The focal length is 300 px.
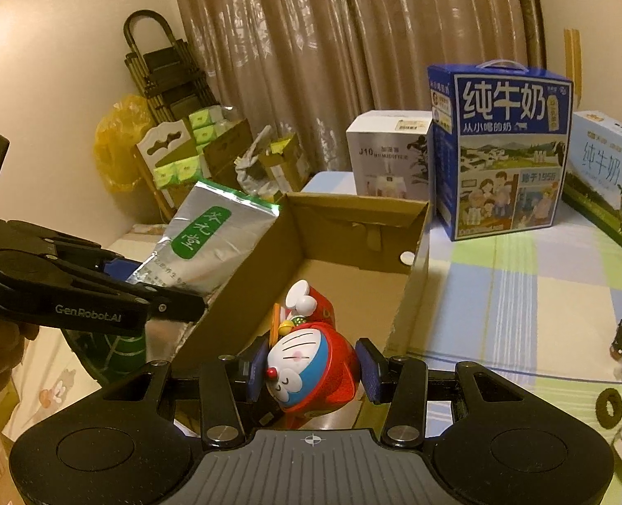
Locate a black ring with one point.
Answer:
[609,406]

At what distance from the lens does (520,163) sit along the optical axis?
0.374 meters

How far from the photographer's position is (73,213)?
1.193 metres

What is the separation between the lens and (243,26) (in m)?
1.303

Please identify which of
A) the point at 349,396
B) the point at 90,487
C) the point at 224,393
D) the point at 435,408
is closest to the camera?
the point at 90,487

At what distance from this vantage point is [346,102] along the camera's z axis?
1.449m

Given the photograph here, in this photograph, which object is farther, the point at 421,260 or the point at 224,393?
the point at 421,260

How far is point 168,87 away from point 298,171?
1037 millimetres

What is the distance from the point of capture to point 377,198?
1.246 feet

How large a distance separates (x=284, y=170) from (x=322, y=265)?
0.704m

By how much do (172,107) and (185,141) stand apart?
413 millimetres

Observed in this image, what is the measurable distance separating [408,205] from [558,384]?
0.290 m

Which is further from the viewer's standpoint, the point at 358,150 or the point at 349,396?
the point at 358,150

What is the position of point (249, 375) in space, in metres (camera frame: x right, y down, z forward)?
(-0.020, 0.040, 0.093)

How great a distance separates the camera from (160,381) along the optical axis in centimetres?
7.2

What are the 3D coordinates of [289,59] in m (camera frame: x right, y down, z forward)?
(-0.113, -1.014, 1.381)

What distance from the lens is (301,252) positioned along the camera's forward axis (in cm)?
50.4

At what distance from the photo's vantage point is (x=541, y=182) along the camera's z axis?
0.390 m
